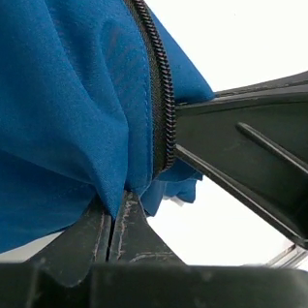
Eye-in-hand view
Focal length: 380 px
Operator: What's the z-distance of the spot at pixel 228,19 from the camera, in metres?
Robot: 0.663 m
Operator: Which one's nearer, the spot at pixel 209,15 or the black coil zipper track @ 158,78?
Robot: The black coil zipper track @ 158,78
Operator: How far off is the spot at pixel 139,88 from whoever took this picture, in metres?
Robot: 0.136 m
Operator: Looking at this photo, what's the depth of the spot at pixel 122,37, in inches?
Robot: 5.2 in
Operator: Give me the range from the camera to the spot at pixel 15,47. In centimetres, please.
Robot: 12.7 cm
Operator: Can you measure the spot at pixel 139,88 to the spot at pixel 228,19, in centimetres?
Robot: 58.7 cm
